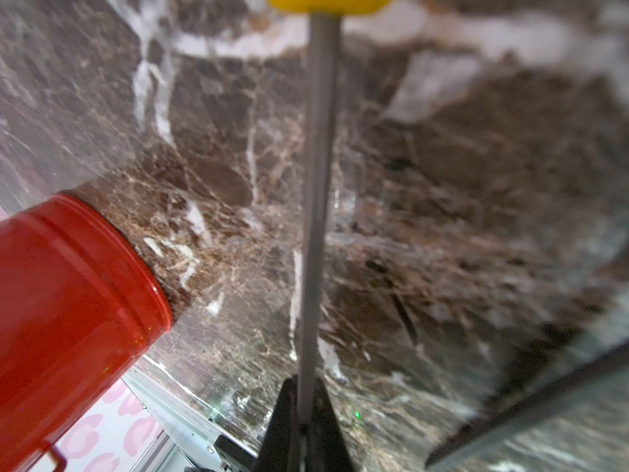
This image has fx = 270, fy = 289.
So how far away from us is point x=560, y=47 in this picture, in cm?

around 3 cm

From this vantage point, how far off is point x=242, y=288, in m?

around 0.10 m

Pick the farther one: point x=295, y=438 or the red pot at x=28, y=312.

the red pot at x=28, y=312

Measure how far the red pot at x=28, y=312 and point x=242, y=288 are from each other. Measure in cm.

around 8 cm

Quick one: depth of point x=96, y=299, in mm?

around 114 mm

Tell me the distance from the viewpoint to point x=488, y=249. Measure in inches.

around 2 in

